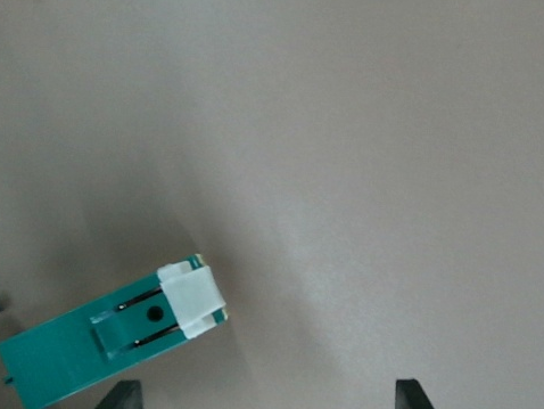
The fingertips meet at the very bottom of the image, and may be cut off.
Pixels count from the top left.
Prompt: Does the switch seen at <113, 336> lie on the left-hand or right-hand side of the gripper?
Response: Left, judging by the image.

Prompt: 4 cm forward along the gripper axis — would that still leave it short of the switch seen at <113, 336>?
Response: yes

